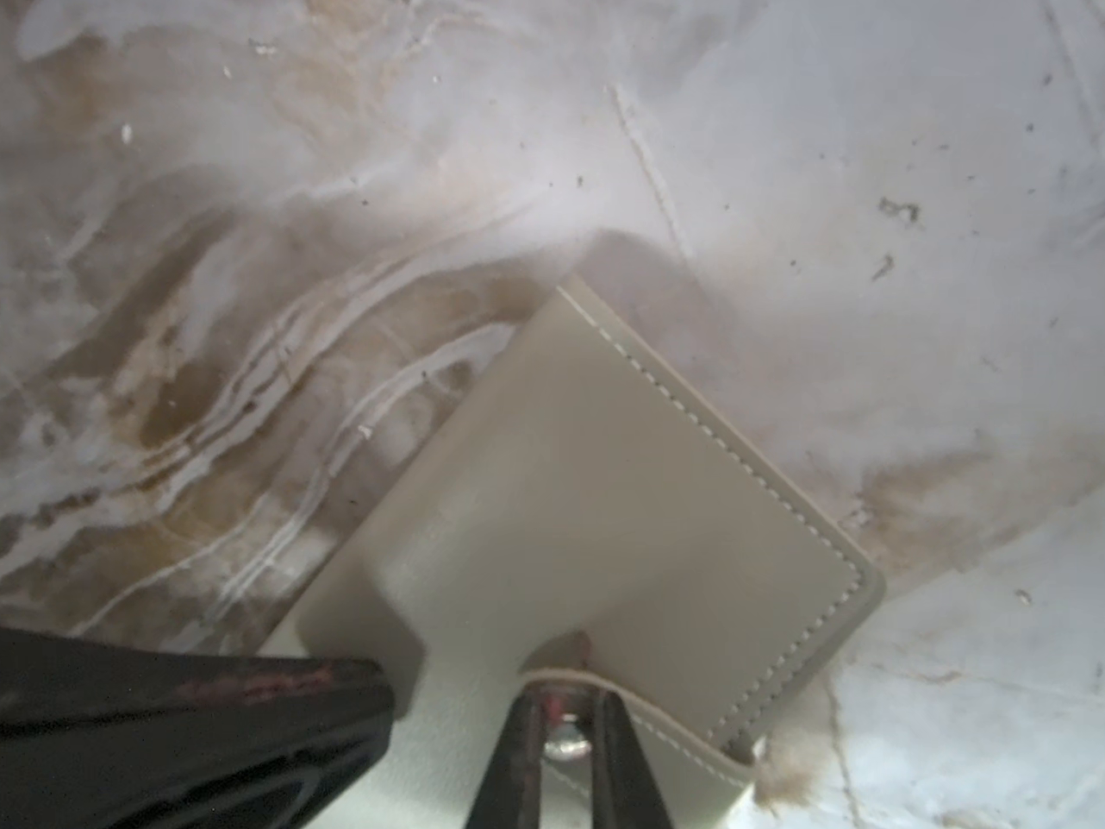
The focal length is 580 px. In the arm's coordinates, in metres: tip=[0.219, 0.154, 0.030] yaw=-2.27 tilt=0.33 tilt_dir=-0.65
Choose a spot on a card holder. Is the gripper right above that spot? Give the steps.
Card holder: pixel (603, 510)
Going straight down, the gripper lands at: (572, 728)
Offset right in the picture ≈ 0.005 m
Offset up in the picture ≈ 0.033 m
Picture right, in the arm's axes = (cos(yaw), sin(yaw)) = (cos(-2.27), sin(-2.27)) = (-0.644, -0.765)
Picture up, in the arm's axes = (-sin(yaw), cos(yaw)) = (0.765, -0.644)
Move = offset right · picture right + offset up · picture up = 0.005 · (-0.644, -0.765) + 0.033 · (0.765, -0.644) = (0.022, -0.025) m
Goal = tip + move = (0.219, 0.154) + (0.022, -0.025) = (0.241, 0.129) m
Distance to move = √(0.022² + (-0.025)²) = 0.033 m
Lined up (within 0.02 m)? 0.033 ≥ 0.02, so no
